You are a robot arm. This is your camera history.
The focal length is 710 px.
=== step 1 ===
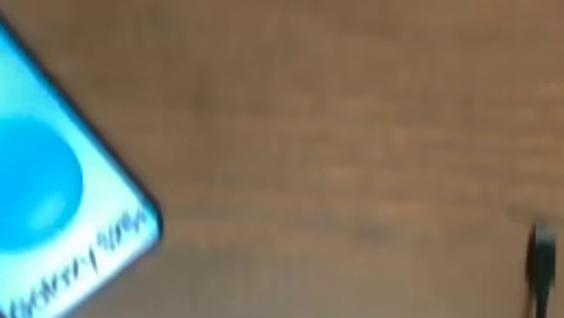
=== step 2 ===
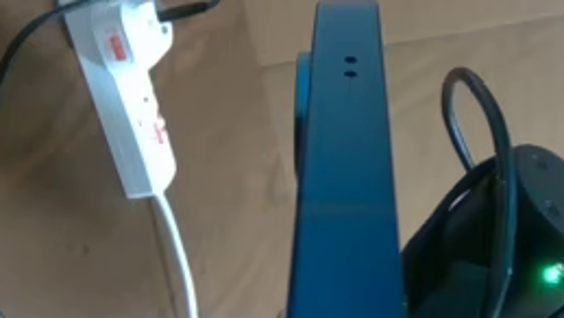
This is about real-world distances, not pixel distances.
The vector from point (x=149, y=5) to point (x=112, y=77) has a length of 2 in.
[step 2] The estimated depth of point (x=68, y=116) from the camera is 20 in.
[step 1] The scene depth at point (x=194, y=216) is 13 in.
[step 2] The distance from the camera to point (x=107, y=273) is 21 in.
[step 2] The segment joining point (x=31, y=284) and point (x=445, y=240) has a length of 11 in.
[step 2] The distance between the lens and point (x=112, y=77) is 21 in.
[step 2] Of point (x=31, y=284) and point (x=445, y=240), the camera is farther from point (x=31, y=284).
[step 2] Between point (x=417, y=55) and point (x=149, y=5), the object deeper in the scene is point (x=417, y=55).
